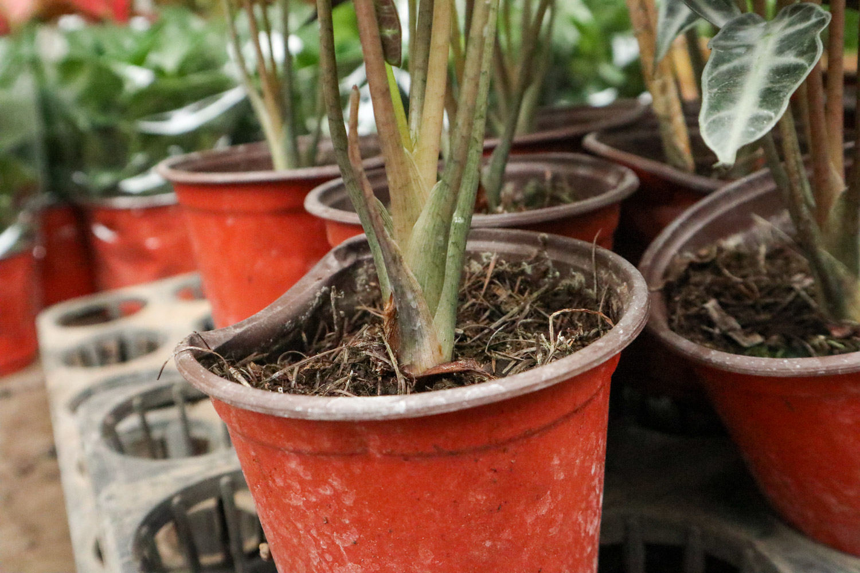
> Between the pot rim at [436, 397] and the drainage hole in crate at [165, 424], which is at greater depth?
drainage hole in crate
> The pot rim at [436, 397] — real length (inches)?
5.3
